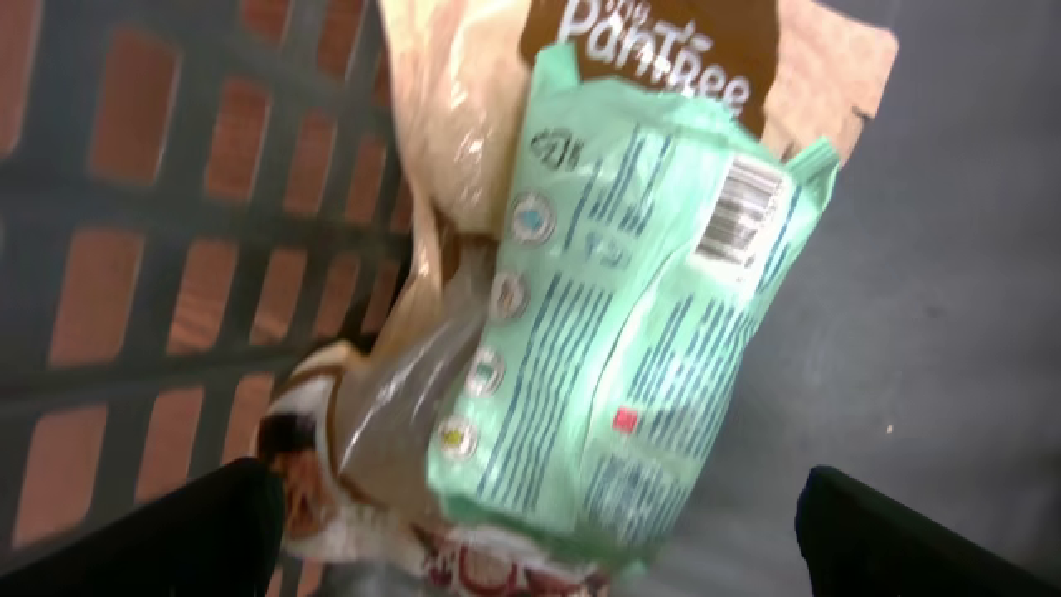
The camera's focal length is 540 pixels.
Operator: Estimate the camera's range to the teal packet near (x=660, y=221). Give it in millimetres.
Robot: It's about 128 millimetres away.
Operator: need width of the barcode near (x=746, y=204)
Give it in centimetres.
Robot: I'd say 1.3 centimetres.
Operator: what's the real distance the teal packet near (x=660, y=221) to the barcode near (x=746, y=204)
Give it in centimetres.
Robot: Close to 2.0 centimetres.
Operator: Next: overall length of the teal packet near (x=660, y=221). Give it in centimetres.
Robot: Around 12.3 centimetres long.
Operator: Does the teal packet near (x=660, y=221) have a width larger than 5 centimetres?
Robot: Yes.
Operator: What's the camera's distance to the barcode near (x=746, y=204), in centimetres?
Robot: Roughly 12.6 centimetres.
